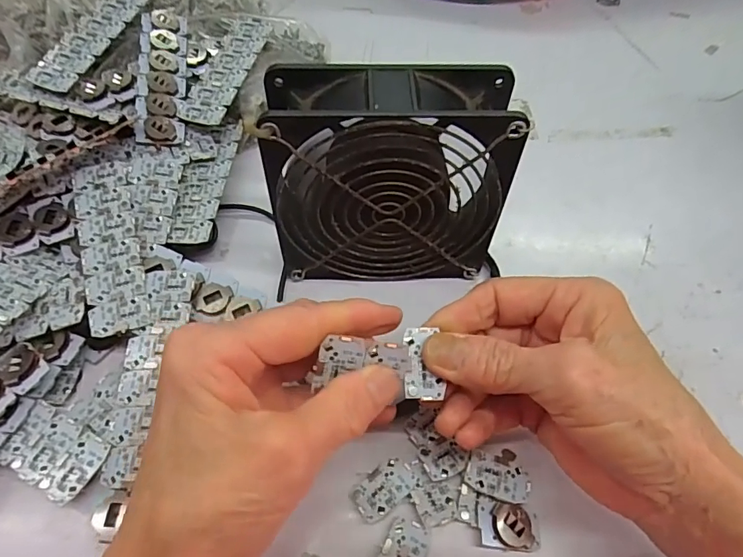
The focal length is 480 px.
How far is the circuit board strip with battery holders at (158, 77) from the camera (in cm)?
32.3
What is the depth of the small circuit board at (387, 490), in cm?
22.1
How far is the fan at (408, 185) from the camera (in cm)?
25.7
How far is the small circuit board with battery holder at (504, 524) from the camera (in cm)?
21.3
